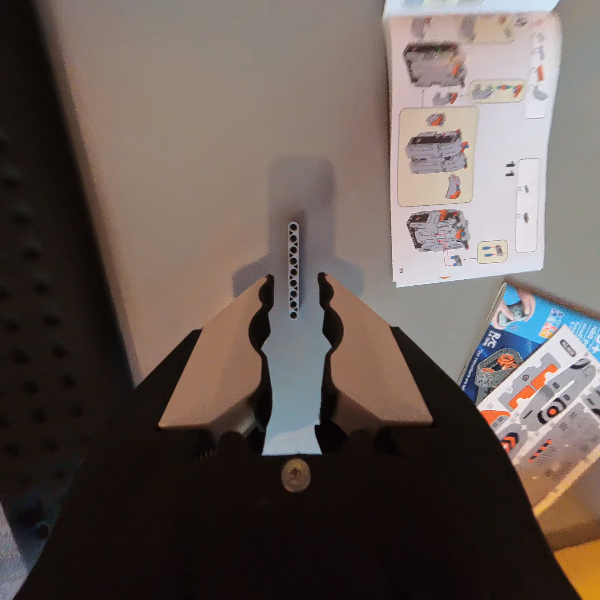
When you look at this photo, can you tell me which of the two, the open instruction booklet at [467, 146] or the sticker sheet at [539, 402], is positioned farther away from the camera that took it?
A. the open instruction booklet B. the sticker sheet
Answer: B
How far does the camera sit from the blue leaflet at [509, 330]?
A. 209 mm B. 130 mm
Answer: A
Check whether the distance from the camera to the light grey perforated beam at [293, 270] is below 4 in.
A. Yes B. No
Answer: B
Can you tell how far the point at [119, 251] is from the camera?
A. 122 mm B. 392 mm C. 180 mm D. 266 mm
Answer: C
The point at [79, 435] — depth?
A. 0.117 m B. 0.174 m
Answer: B
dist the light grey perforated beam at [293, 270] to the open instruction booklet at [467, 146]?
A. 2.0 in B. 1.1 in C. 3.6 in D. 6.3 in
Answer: D
